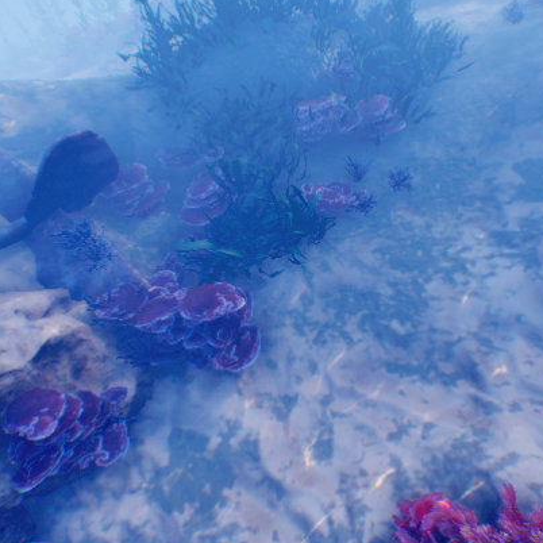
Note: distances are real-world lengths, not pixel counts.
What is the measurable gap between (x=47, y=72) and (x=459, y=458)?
3177 centimetres

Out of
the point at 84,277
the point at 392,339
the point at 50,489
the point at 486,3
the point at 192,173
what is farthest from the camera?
the point at 486,3

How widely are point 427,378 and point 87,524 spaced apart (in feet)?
16.7

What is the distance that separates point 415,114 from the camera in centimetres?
971

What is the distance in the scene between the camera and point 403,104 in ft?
31.3

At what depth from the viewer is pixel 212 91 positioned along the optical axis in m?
10.5

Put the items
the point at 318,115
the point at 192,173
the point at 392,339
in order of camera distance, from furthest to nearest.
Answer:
the point at 192,173 > the point at 318,115 > the point at 392,339

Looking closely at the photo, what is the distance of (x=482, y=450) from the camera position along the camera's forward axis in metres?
5.22

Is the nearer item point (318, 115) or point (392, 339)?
point (392, 339)

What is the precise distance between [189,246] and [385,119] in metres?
5.29

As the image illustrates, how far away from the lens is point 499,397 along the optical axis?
5.69 meters

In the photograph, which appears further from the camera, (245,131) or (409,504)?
(245,131)

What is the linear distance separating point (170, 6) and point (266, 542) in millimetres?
25330

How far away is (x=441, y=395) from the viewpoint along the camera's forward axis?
610 cm

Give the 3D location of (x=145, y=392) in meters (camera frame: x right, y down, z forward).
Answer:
(-1.99, 1.90, 7.16)

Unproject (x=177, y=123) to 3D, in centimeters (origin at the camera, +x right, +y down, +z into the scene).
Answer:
(-224, -361, 1049)

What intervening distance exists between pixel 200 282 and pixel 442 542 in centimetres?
530

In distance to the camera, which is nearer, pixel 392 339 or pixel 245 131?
pixel 392 339

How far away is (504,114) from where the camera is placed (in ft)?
28.3

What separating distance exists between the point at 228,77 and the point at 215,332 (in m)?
6.75

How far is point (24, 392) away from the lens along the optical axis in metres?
5.89

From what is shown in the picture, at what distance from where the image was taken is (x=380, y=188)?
8.74 metres

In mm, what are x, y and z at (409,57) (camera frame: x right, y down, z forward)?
(3748, -5793, 11144)
